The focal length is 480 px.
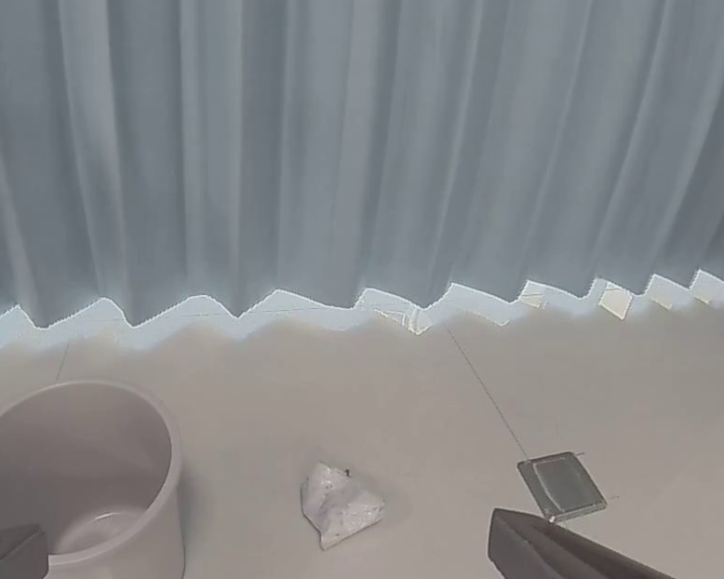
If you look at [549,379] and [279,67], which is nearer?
[279,67]

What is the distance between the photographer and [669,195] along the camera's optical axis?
102.1 cm

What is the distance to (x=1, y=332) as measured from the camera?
798 mm

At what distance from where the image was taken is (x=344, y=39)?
28.44 inches

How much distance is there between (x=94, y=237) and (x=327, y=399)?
0.53 meters

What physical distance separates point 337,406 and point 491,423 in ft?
0.85

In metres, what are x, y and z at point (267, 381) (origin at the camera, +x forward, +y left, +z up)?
(0.805, 0.160, -0.158)

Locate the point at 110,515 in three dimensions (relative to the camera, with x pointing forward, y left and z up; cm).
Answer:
(54.6, 32.7, -30.5)

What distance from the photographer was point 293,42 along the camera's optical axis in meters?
0.74

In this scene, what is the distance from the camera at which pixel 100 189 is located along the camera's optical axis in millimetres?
744

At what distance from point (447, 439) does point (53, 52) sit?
0.88m

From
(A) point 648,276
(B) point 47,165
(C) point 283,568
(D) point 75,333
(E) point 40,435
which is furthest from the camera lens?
(A) point 648,276

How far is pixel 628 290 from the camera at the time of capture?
114.9cm

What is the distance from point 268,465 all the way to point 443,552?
0.889ft

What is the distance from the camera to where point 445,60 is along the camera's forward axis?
0.78 meters

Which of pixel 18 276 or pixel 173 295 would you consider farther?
pixel 173 295

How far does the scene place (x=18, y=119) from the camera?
61.8 cm

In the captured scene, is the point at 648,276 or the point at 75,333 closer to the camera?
the point at 75,333

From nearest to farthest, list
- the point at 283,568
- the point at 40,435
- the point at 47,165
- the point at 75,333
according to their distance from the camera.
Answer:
the point at 40,435
the point at 283,568
the point at 47,165
the point at 75,333

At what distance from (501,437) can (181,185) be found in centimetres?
70.1

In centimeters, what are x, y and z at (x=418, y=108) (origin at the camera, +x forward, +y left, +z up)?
(82.8, -10.5, 31.7)

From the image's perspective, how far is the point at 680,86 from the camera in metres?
0.88

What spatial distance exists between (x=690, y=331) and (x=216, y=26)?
1209 millimetres
